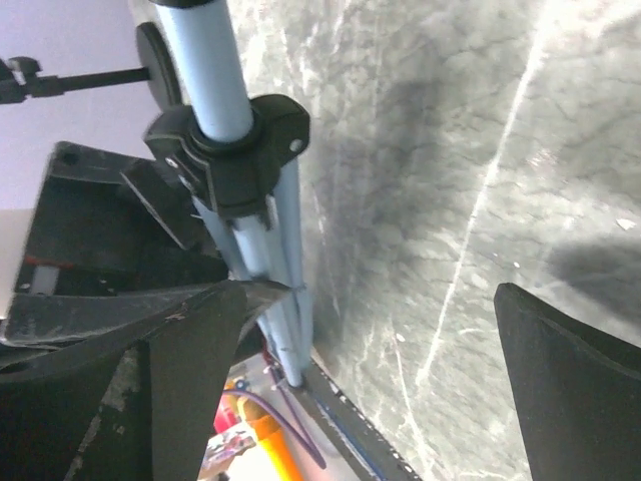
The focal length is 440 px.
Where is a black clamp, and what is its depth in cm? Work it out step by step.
Pixel: (229, 172)
Edges: (170, 166), (305, 150)
Apparent size = sqrt((305 - 170)^2 + (166 - 150)^2) = 136 px
Physical size ≈ 5.1 cm
Depth = focal length * physical size / apparent size = 440 * 5.1 / 136 = 16.5 cm
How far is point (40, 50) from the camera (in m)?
0.60
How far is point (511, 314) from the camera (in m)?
0.13
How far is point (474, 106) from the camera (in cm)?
15.7
